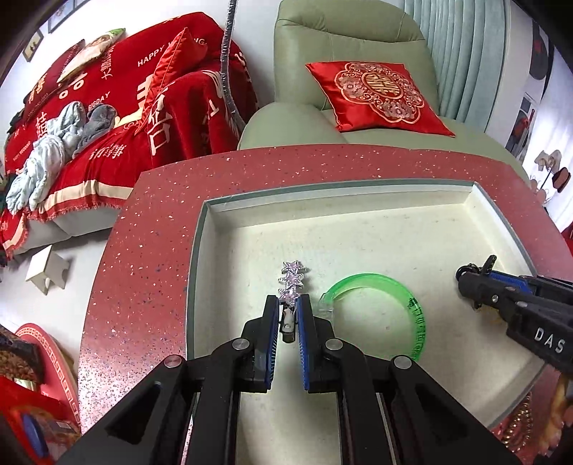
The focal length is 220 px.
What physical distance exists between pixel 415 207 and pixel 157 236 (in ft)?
0.86

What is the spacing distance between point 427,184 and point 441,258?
0.242 ft

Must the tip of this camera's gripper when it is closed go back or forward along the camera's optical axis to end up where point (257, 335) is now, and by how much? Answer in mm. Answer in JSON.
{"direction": "back", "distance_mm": 44}

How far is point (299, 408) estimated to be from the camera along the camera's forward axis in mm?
104

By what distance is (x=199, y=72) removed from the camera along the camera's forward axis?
46.8 centimetres

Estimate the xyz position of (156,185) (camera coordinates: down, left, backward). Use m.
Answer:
(-0.077, 0.171, -0.242)

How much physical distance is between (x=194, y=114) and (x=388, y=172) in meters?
0.49

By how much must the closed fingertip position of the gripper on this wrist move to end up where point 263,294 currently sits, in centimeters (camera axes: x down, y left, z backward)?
(0.0, 1.8, -2.0)

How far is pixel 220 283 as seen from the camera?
0.499 feet

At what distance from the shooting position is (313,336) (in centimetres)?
8.6

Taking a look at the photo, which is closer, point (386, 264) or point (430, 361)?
point (430, 361)

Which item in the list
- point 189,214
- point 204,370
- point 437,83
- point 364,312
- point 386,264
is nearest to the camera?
point 204,370

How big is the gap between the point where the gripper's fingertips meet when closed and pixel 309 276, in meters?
0.03

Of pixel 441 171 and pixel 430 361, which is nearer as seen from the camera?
pixel 430 361

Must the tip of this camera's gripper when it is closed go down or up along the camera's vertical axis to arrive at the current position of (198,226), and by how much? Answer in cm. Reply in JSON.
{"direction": "up", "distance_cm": 4.7}

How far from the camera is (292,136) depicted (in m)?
0.41

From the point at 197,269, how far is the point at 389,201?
0.565 ft

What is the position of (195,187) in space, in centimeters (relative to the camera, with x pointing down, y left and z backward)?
(-6.7, 10.8, -23.4)

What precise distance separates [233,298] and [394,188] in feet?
0.54

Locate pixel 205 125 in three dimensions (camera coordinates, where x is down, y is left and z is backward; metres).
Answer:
(-0.314, 0.221, -0.492)

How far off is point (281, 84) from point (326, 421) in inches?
37.43

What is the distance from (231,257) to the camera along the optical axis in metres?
0.17

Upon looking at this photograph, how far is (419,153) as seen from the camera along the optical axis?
0.28 metres

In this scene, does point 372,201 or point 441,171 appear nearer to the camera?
point 372,201

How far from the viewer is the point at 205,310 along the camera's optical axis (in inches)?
4.92

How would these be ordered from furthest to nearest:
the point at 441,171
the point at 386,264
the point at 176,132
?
the point at 176,132 → the point at 441,171 → the point at 386,264

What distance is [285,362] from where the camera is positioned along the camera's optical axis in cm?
12.2
